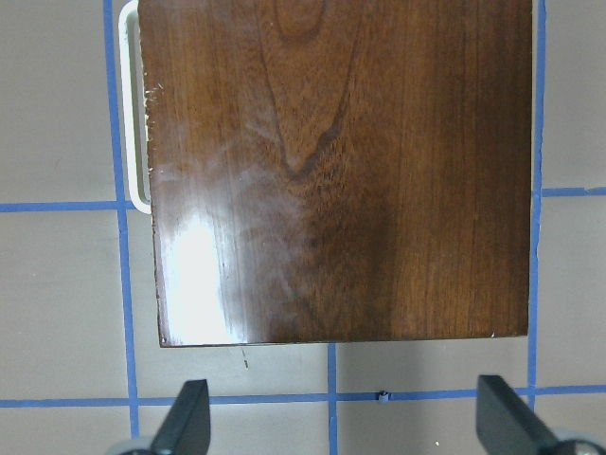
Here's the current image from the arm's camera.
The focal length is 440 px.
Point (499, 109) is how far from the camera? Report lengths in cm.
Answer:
29.9 cm
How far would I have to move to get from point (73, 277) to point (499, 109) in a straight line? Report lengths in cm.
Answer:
48.7 cm
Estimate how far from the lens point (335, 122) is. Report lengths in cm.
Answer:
29.9 cm
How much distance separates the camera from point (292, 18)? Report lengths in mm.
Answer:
292 mm
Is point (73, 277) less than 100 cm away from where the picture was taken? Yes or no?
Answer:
Yes
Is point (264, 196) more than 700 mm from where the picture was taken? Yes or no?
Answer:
No
